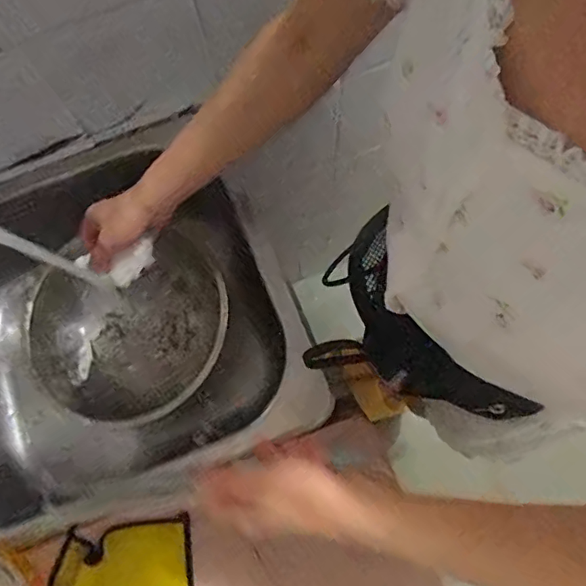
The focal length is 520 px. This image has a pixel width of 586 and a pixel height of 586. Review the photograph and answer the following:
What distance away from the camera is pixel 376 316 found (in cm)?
47.6

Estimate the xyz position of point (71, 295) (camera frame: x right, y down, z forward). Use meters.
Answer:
(-0.247, 0.003, 0.576)

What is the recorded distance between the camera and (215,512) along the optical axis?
13.51 inches

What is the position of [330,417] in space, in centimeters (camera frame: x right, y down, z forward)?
(3.6, 11.9, 49.3)

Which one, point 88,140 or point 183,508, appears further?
point 88,140

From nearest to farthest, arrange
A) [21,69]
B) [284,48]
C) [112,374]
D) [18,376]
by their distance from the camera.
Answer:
[284,48]
[21,69]
[112,374]
[18,376]

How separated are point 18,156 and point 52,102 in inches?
3.04

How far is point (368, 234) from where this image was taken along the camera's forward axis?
0.480m

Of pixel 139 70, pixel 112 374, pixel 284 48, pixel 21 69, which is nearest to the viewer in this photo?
pixel 284 48

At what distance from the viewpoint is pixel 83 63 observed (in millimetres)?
473

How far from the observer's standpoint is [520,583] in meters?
0.280

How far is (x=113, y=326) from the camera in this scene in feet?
1.872

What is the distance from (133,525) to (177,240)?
28.4cm

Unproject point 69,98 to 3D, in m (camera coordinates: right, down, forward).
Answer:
(-0.217, -0.189, 0.499)

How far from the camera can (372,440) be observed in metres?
0.510

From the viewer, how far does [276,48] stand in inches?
15.88

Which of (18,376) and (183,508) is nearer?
(183,508)

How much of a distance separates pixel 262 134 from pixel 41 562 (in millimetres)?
419

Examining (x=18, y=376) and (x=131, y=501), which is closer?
(x=131, y=501)

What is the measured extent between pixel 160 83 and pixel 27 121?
134 mm

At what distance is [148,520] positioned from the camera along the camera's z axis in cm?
46.3

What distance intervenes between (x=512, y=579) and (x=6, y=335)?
614mm

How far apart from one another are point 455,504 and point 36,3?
0.475 metres
